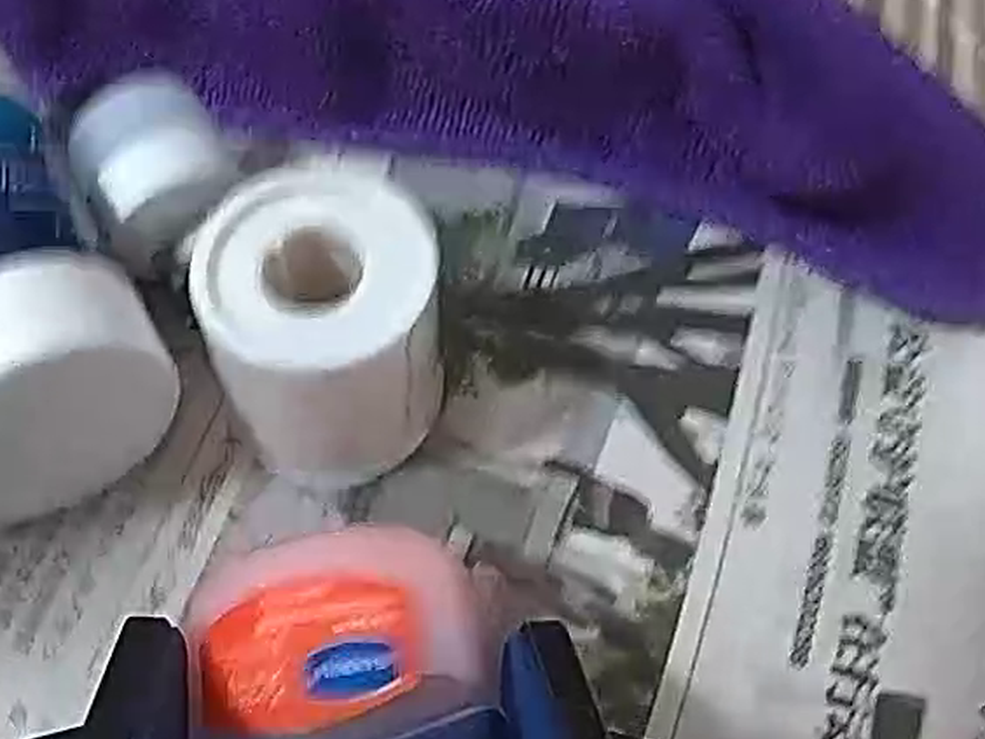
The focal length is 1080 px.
If this image were projected onto a see-through screen, is the white roll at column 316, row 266 on the right or left for viewers behind the screen?
A. right
B. left
Answer: A
Which border of the image, left or right, is nearer to the white roll?
A. right
B. left
Answer: B
